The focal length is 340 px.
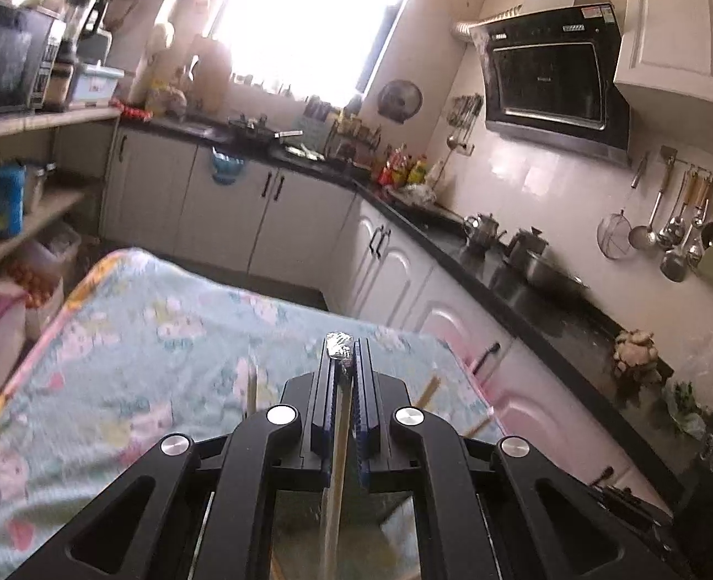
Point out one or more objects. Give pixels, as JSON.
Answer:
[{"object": "wrapped wooden chopstick", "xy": [336, 475]}]

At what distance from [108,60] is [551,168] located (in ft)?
7.362

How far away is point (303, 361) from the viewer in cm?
55.4

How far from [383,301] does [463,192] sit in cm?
91.6

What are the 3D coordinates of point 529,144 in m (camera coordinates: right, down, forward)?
(0.833, -0.677, 1.362)

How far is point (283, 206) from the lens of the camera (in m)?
1.605

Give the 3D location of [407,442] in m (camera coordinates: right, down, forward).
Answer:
(0.013, 0.039, 0.080)

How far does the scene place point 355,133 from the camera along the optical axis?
1.968 meters

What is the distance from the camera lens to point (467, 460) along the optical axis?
0.074m

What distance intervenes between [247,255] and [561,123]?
1.609 m

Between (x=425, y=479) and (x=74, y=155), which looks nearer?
(x=425, y=479)

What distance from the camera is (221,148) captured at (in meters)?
1.360

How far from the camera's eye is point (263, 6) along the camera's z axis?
1.554m

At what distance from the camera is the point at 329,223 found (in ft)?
5.633

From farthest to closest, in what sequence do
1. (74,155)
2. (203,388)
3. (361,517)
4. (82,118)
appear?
(74,155) → (82,118) → (203,388) → (361,517)

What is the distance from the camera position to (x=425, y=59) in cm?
189.5

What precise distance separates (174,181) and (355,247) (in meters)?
0.929

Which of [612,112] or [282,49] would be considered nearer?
[612,112]
